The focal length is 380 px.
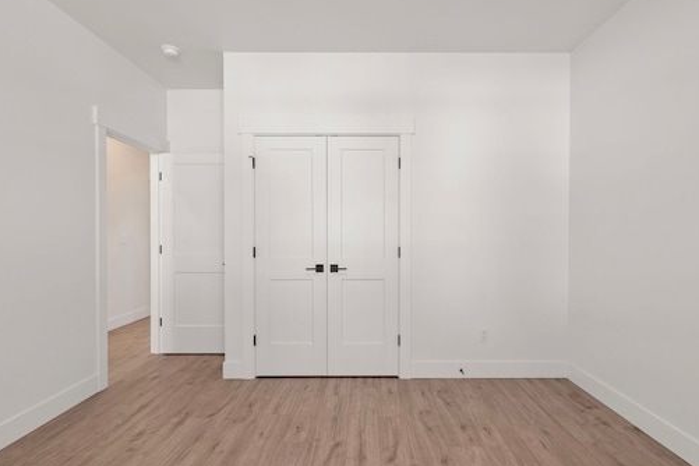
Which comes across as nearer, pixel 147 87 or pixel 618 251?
pixel 618 251

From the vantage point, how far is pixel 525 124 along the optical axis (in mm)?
3483

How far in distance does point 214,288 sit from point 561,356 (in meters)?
3.63

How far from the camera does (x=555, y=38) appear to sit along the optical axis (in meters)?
3.26

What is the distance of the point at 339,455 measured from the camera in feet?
7.12

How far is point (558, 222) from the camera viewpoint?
3447 mm

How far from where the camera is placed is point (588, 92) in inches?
127

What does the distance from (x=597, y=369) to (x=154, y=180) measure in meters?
4.70

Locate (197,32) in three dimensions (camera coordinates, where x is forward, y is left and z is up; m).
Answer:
(3.31, 1.24, 1.63)

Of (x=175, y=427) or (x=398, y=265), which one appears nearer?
(x=175, y=427)

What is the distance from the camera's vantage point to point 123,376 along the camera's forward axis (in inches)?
143

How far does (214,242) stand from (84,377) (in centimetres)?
172

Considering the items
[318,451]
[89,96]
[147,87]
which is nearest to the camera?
[318,451]

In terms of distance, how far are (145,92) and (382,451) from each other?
3.98m

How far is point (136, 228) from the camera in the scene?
20.2 feet

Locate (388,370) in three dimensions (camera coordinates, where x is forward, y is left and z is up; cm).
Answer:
(346, -37, -129)

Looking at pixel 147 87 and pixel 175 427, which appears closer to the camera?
pixel 175 427

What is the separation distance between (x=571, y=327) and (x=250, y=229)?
3077 mm

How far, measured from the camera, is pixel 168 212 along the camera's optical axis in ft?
14.2

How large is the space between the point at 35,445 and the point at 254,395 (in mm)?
1363

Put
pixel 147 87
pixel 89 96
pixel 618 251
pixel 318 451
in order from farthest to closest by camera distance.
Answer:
pixel 147 87 → pixel 89 96 → pixel 618 251 → pixel 318 451

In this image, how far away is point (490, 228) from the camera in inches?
136

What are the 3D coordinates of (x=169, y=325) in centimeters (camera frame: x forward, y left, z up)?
(427, 197, -104)
